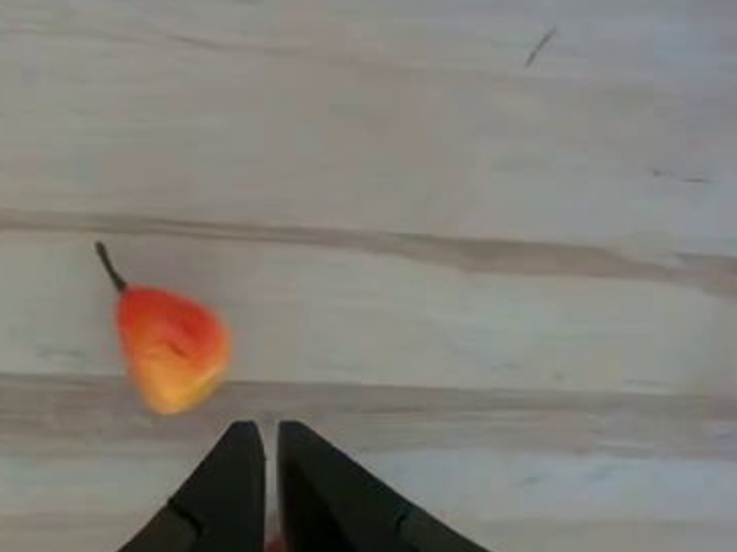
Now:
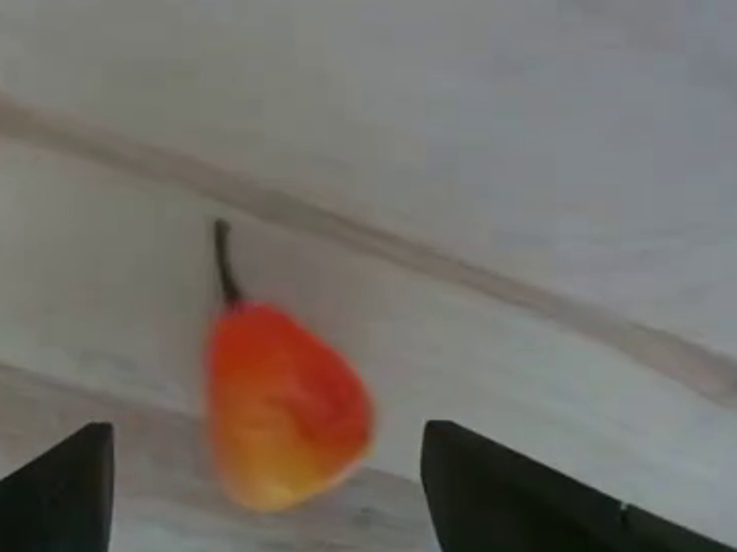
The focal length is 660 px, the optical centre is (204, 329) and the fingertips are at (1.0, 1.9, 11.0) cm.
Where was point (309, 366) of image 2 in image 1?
[175, 313]
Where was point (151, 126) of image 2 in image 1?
[47, 199]
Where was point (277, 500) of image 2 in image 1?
[176, 399]
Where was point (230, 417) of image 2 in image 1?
[136, 358]
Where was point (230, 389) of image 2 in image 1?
[132, 342]
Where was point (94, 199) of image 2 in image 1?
[25, 252]
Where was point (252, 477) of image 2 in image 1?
[158, 390]
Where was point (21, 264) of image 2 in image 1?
out of view
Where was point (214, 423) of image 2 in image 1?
[129, 364]
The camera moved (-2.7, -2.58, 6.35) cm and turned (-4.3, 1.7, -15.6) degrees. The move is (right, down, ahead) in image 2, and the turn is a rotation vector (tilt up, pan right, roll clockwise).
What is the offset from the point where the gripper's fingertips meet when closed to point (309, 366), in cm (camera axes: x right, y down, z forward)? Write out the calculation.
Match in image 1: (175, 313)
Lens distortion: small
Without the rotation = (175, 313) rotated by (4.3, -1.7, 15.6) degrees = (168, 254)
Disparity in x = 168 − 309 = -141 px
Pixels from centre = 168 − 204 = -36 px
Depth = (focal length × move right − pixels from centre × move ahead) / disparity = (660 × (-2.7) − (-36) × 6.35) / (-141) = (-1782 − (-228.6)) / (-141) = -1553.4 / (-141) = 11.0 cm
Right of the camera = (x − centre x) × depth / focal length = (309 − 204) × 11.0 / 660 = 1.8 cm
Down from the camera = (y − centre y) × depth / focal length = (366 − 329) × 11.0 / 660 = 0.6 cm
Offset = (right, down, depth) − fingertips = (1.8, 0.6, 11.0) − (1.0, 1.9, 11.0) = (0.8, -1.3, 0.0) cm
If I closed now, would that point be between the fingertips? maybe
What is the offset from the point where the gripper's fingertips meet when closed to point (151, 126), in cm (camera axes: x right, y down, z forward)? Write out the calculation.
Match in image 1: (47, 199)
Lens distortion: small
Without the rotation = (47, 199) rotated by (4.3, -1.7, 15.6) degrees = (72, 105)
Disparity in x = 72 − 151 = -79 px
Pixels from centre = 72 − 204 = -132 px
Depth = (focal length × move right − pixels from centre × move ahead) / disparity = (660 × (-2.7) − (-132) × 6.35) / (-79) = (-1782 − (-838.2)) / (-79) = -943.8 / (-79) = 11.9 cm
Right of the camera = (x − centre x) × depth / focal length = (151 − 204) × 11.9 / 660 = -1.0 cm
Down from the camera = (y − centre y) × depth / focal length = (126 − 329) × 11.9 / 660 = -3.7 cm
Offset = (right, down, depth) − fingertips = (-1.0, -3.7, 11.9) − (1.0, 1.9, 11.0) = (-2.0, -5.6, 0.9) cm
If I closed now, would that point be between the fingertips? no
